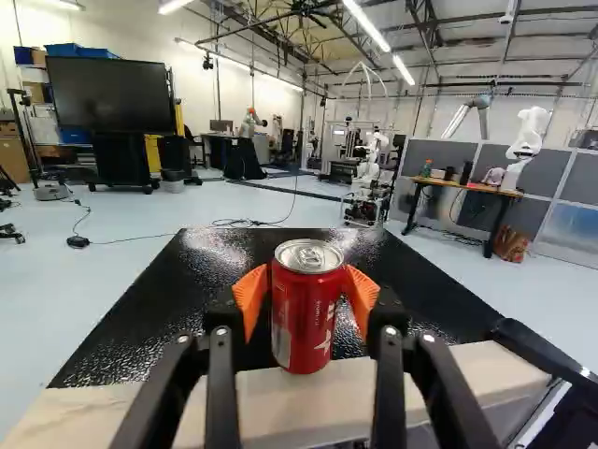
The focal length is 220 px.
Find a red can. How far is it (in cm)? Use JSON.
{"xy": [308, 270], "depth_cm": 15.3}
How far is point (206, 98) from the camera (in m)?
6.33
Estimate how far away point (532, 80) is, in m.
5.78
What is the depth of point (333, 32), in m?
6.08
